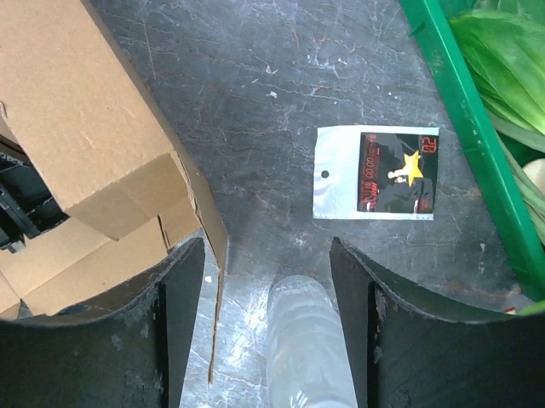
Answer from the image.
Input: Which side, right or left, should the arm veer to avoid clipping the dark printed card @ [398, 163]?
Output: Left.
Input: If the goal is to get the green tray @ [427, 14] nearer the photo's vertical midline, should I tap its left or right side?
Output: Right.
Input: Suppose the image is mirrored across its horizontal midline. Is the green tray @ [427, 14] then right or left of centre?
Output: Right.
